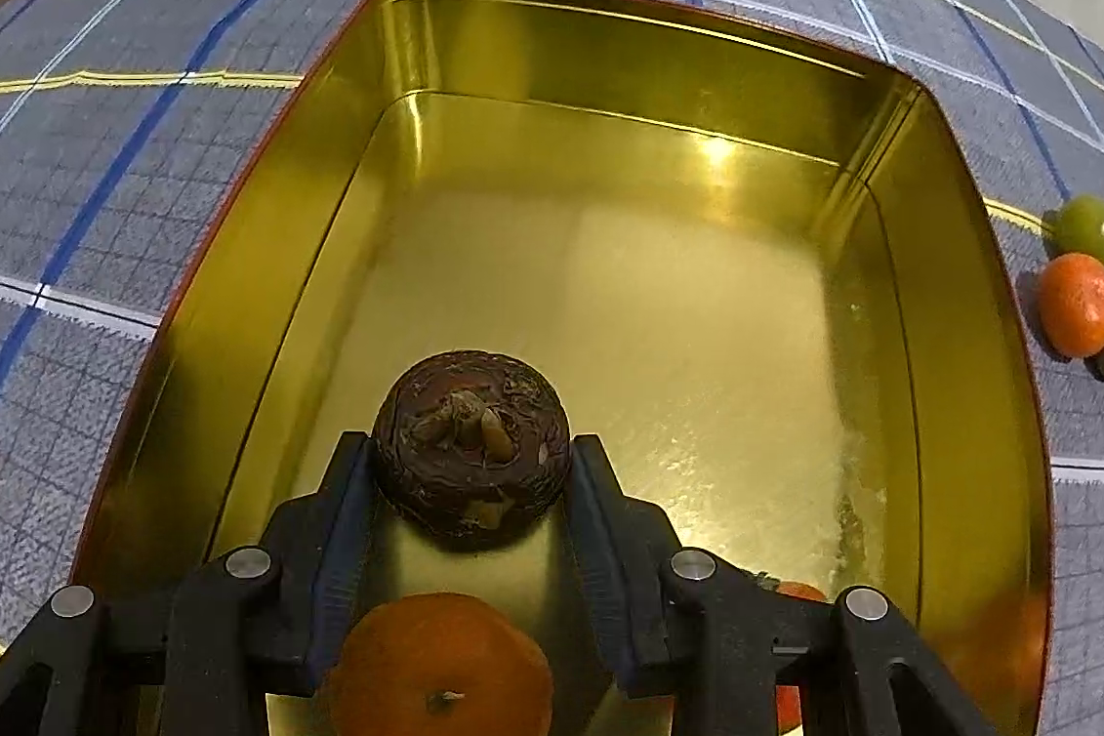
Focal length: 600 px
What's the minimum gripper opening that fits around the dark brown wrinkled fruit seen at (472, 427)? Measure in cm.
3.9 cm
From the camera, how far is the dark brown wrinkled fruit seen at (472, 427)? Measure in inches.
4.3 in
